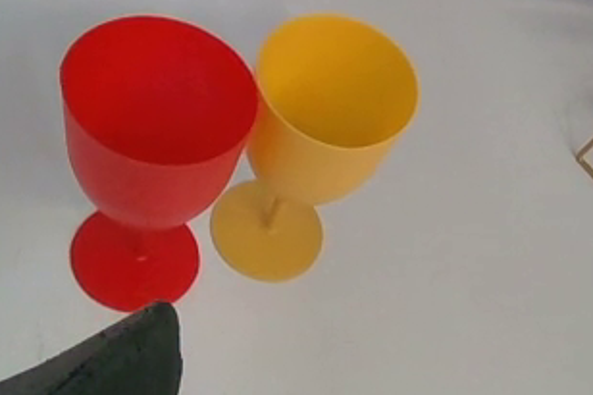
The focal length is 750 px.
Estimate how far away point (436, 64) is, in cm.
63.0
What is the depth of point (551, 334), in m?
0.55
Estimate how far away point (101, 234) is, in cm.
45.3
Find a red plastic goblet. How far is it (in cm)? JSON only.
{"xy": [160, 99], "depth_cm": 37.2}
